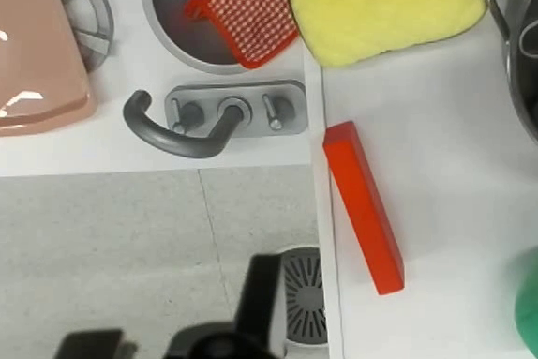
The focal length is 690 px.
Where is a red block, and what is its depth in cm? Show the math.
Position in the image: (340, 142)
Endpoints: (334, 125), (393, 291)
Apparent span = √((393 − 334)² + (291 − 125)²) = 176 px
Real span ≈ 9.3 cm
Distance = focal length × real span / apparent span = 690 × 9.3 / 176 = 36.5 cm
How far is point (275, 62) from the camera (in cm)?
73.3
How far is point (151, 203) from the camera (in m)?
1.274
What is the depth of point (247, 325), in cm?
12.4
